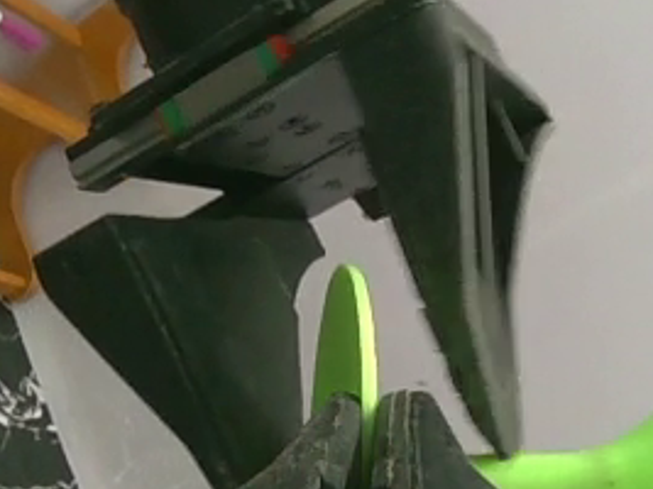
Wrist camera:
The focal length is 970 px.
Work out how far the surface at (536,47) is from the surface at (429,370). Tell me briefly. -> 247 mm
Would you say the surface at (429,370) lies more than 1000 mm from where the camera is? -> Nope
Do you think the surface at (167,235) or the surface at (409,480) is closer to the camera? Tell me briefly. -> Going with the surface at (409,480).
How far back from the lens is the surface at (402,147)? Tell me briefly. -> Looks like 178 mm.
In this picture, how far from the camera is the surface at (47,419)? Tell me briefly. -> Approximately 769 mm.
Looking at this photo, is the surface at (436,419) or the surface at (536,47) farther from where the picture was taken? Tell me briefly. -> The surface at (536,47) is deeper.
